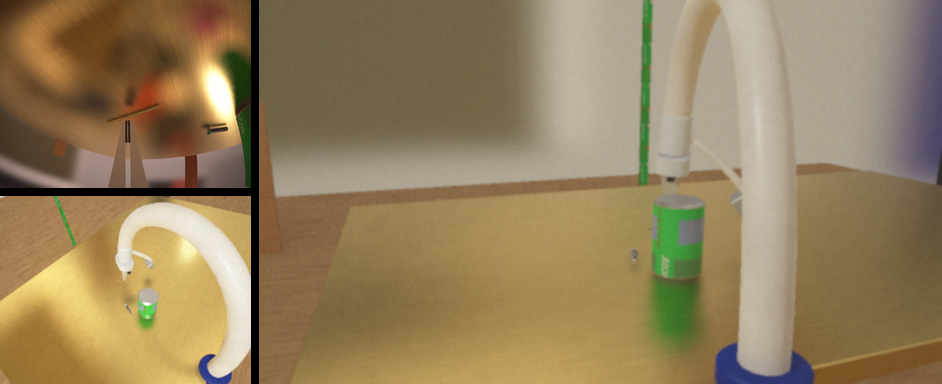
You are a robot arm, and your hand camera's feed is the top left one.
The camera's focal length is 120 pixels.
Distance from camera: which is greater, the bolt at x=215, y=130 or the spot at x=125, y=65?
Probably the bolt at x=215, y=130.
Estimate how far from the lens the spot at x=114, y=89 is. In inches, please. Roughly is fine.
Estimated at 4 inches.
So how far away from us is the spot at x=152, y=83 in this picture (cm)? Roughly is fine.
Depth: 9 centimeters.
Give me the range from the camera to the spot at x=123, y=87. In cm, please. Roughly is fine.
Roughly 9 centimeters.
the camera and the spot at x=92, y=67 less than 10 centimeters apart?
Yep
